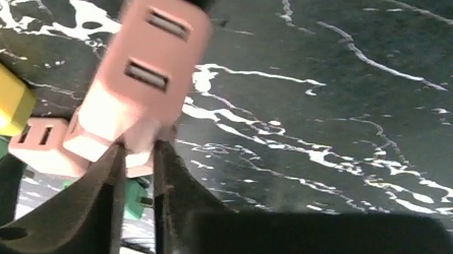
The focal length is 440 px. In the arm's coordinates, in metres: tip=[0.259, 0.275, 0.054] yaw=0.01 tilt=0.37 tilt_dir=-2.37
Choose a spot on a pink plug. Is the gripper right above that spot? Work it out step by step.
Pink plug: at (140, 84)
Where the gripper would land: (138, 151)
Offset right in the picture: about -0.001 m
Offset up in the picture: about 0.029 m
Picture right, in the arm's axes = (cos(yaw), sin(yaw)) = (cos(0.01), sin(0.01)) = (1.000, 0.010)
Picture up, in the arm's axes = (-sin(yaw), cos(yaw)) = (-0.010, 1.000)
Move = offset right * picture right + offset up * picture up = -0.001 * (1.000, 0.010) + 0.029 * (-0.010, 1.000) = (-0.001, 0.029) m
New position = tip + move = (0.259, 0.275) + (-0.001, 0.029) = (0.258, 0.304) m
Length of the move = sqrt((-0.001)^2 + 0.029^2) = 0.029 m
Lined up (within 0.02 m)? 0.029 >= 0.02, so no
